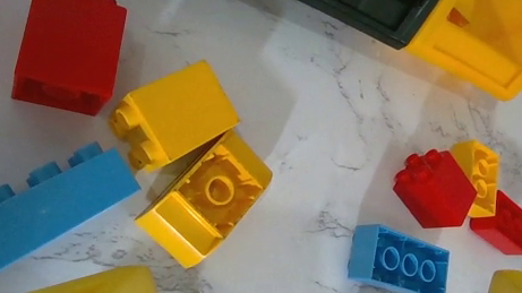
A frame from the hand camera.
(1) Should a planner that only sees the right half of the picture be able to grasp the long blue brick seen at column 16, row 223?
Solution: no
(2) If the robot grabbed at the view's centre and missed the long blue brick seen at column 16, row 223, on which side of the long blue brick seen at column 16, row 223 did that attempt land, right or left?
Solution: right
